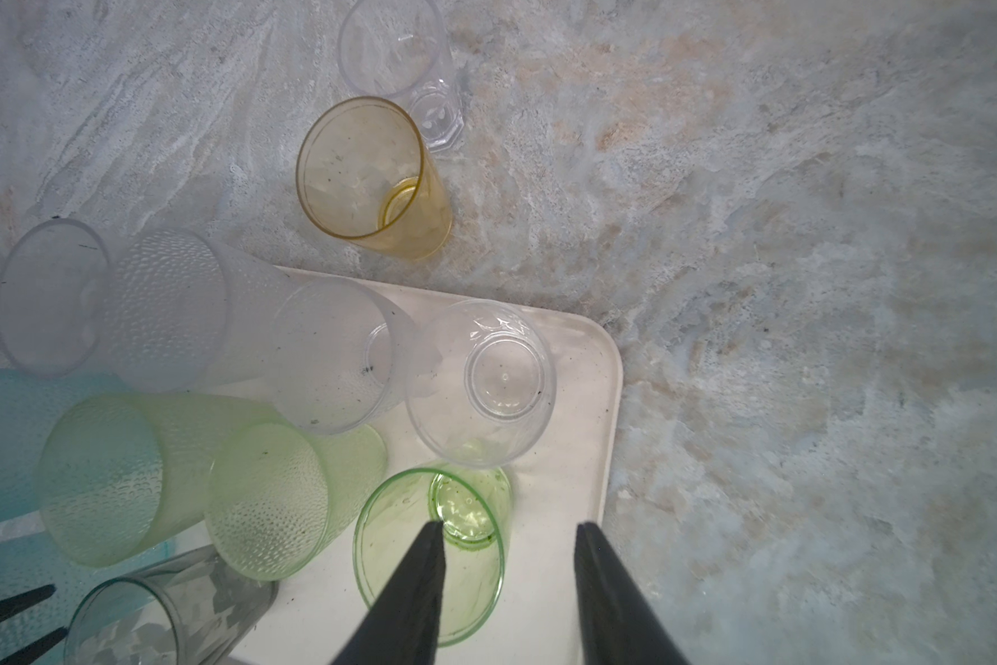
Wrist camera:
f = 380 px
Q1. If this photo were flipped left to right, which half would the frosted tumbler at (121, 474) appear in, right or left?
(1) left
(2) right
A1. 2

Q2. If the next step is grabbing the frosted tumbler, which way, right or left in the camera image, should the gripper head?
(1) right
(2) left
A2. 2

